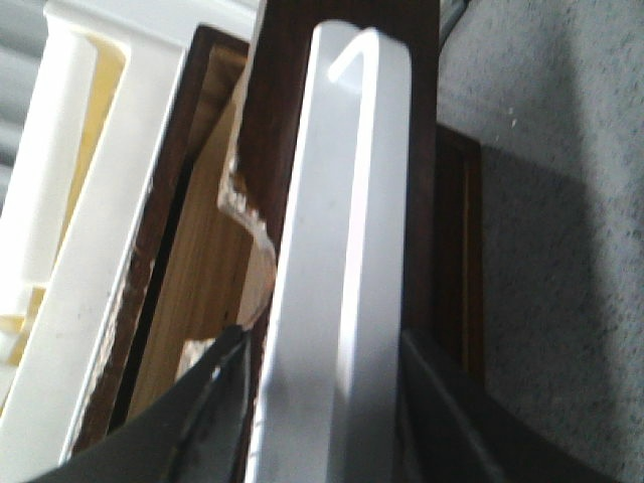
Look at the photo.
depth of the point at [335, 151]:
161 mm
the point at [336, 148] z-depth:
162 mm
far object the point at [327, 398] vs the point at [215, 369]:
The point at [327, 398]
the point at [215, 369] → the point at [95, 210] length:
168 mm
